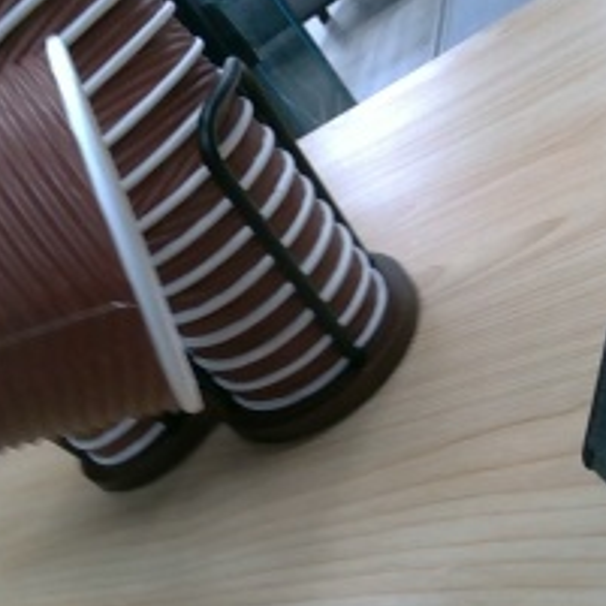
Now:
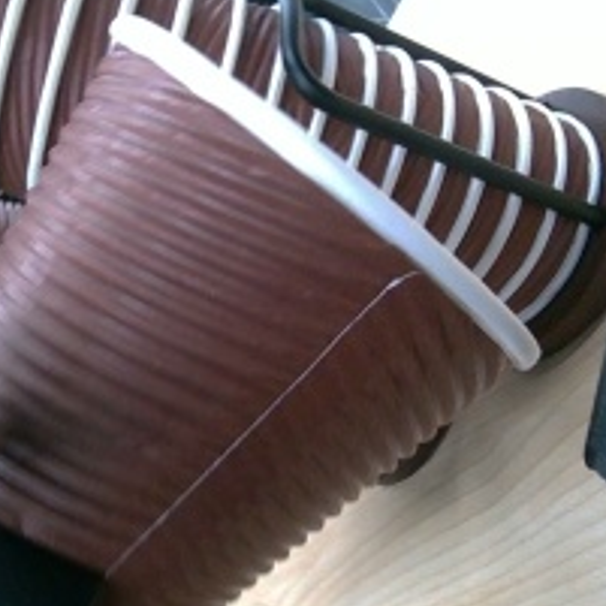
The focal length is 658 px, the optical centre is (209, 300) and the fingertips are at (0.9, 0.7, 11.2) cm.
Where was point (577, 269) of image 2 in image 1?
[325, 388]
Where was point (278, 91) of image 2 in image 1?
[182, 137]
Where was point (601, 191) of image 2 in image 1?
[369, 341]
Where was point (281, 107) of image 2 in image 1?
[177, 151]
